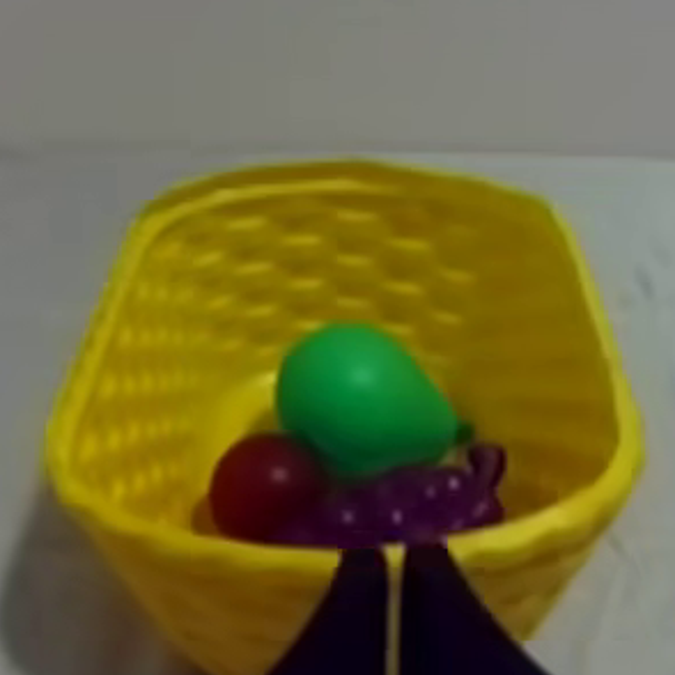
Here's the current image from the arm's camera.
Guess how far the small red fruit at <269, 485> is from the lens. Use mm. Around 323 millimetres.
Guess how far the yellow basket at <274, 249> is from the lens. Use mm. Around 399 millimetres.
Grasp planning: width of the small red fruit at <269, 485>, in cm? 4.5 centimetres or so.
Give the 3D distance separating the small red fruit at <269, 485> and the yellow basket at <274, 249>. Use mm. Somewhere around 122 millimetres.
